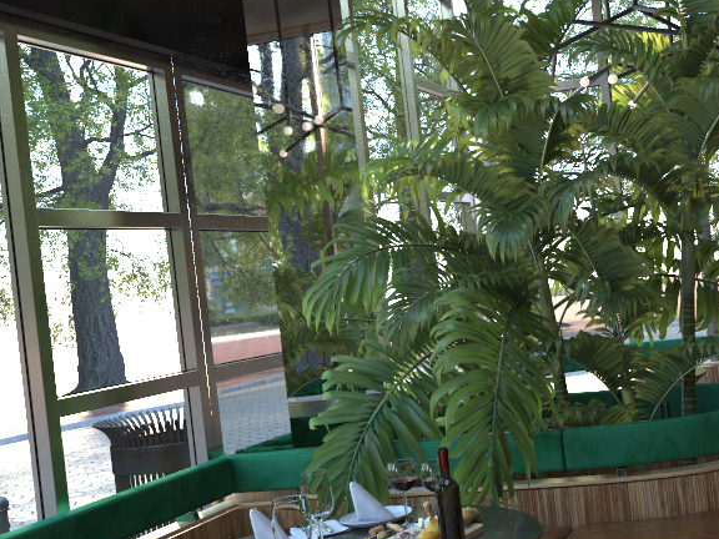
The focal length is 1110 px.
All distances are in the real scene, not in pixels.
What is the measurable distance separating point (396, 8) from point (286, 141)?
3.00 metres

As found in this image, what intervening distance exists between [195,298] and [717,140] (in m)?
4.77

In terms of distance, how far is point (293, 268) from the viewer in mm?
5187

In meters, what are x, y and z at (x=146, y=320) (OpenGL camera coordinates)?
(-0.88, -0.21, -4.91)

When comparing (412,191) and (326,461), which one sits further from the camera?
(412,191)

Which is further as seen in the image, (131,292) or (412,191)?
(412,191)

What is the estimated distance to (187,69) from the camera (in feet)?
16.9

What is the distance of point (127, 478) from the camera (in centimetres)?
468

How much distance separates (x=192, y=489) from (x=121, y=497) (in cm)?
45

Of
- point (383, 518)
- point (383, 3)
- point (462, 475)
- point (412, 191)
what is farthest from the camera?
point (383, 3)

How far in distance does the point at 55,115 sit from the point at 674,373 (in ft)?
9.02

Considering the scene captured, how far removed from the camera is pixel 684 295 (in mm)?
4982

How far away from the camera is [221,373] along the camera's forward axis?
513 centimetres

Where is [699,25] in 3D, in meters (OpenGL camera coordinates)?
(1.52, 1.11, -4.83)

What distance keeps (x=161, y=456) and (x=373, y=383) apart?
94 cm

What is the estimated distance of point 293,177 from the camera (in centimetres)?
529

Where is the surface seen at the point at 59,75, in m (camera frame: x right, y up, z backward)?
(-1.14, 0.75, -4.58)

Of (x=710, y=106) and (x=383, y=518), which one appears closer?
(x=383, y=518)

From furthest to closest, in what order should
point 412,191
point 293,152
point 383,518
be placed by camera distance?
point 412,191 → point 293,152 → point 383,518

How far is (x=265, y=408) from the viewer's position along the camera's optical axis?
199 inches

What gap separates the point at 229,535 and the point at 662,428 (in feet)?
6.30

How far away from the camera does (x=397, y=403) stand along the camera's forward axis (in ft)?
15.5

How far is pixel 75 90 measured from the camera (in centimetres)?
466
